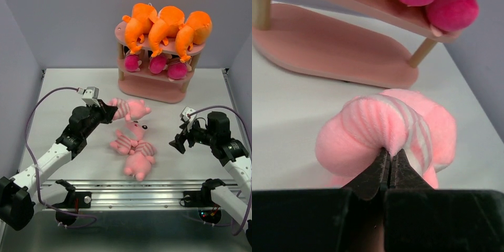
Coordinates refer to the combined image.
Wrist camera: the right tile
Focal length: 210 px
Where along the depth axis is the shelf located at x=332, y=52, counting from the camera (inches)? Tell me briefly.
The depth of the shelf located at x=332, y=52 is 17.6 in.
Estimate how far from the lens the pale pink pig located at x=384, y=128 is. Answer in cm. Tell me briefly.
The distance between the lens and the pale pink pig located at x=384, y=128 is 13.1 cm.
